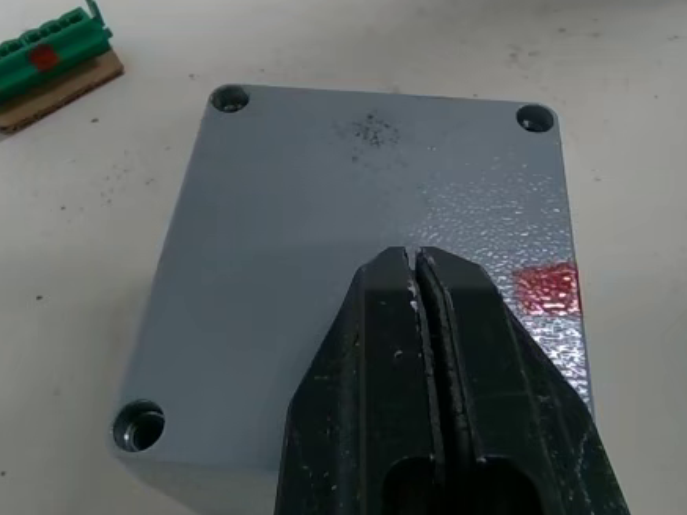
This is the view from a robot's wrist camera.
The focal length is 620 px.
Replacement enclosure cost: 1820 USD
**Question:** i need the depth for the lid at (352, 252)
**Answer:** roughly 10.7 cm

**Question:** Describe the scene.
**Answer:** A flat grey panel with holes in its corners lies on a pale, speckled surface, with a red patch near its right edge. Dark gripper jaws reach in from the bottom. At the top left, a green object with a red mark sits on a brown piece.

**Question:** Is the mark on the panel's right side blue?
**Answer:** No, it's red.

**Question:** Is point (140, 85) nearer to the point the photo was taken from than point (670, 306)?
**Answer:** no

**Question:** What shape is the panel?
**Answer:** It is roughly square with slightly rounded corners.

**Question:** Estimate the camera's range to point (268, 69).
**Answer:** roughly 20.2 cm

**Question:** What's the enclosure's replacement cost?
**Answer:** 1820 USD

